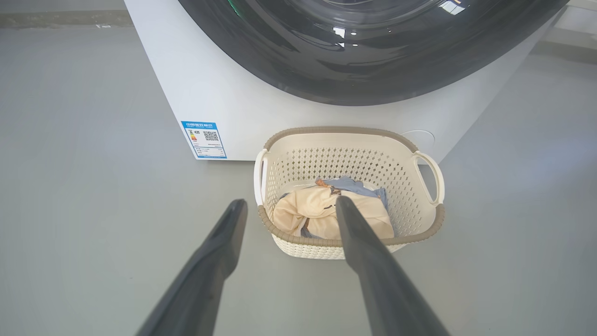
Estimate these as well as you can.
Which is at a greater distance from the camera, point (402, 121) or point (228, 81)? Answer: Point (402, 121).
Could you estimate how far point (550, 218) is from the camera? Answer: Approximately 18.7 in.
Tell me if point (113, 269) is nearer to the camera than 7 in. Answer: No.
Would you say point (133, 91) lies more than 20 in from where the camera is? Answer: Yes.
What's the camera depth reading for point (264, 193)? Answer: Approximately 14.2 in.
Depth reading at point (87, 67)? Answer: Approximately 29.9 in.
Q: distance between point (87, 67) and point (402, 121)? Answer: Approximately 39.2 in.
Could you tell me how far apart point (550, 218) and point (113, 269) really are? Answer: Approximately 34.3 in.
